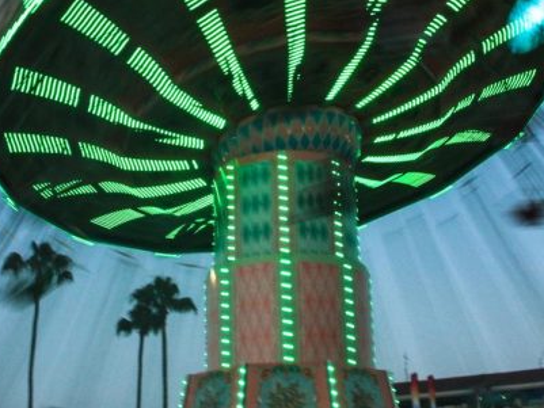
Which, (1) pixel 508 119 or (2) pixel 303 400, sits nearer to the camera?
(2) pixel 303 400

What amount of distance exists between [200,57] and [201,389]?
19.5 ft

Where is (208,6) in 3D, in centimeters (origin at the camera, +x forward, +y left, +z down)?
(1806, 107, -330)

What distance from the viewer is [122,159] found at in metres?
22.2

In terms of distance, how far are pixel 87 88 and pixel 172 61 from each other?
1.64 m

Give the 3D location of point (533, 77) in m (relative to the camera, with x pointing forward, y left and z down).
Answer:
(20.72, -4.93, -2.38)

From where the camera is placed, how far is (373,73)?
2039 centimetres

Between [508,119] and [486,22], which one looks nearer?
[486,22]

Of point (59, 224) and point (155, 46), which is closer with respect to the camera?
point (155, 46)

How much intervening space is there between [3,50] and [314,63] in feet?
18.9

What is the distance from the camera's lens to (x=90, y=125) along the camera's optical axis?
2074 cm

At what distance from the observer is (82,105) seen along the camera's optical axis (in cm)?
1999

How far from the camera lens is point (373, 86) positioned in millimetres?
20733

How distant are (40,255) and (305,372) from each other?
38975 mm

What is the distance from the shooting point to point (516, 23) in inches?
745

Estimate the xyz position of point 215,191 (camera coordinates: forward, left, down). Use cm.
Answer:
(2185, 115, -25)

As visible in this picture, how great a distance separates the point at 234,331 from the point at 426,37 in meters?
6.35

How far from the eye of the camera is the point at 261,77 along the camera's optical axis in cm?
2007

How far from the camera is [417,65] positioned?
20.3 m

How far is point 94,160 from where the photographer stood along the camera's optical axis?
22.0 metres

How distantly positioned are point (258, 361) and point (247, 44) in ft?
18.5
